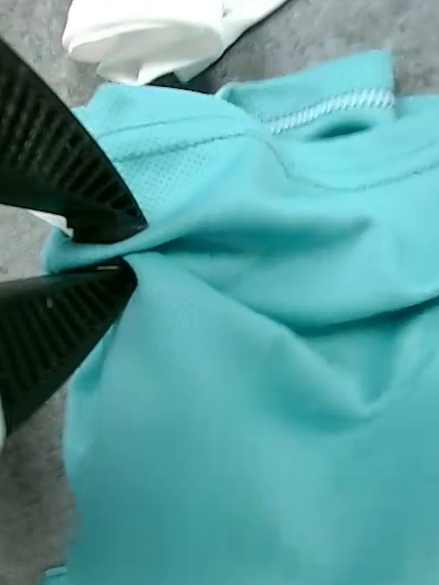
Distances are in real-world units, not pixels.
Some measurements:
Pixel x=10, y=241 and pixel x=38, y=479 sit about 0.100 metres from each other.
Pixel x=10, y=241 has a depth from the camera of 0.216 metres.
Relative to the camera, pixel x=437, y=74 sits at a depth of 0.164 metres.
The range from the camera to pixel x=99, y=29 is 0.170 metres.
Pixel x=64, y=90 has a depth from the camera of 0.208 metres.
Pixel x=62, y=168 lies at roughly 0.095 metres from the camera.
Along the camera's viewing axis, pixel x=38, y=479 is 0.215 metres out.
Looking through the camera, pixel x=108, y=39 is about 0.169 metres away.
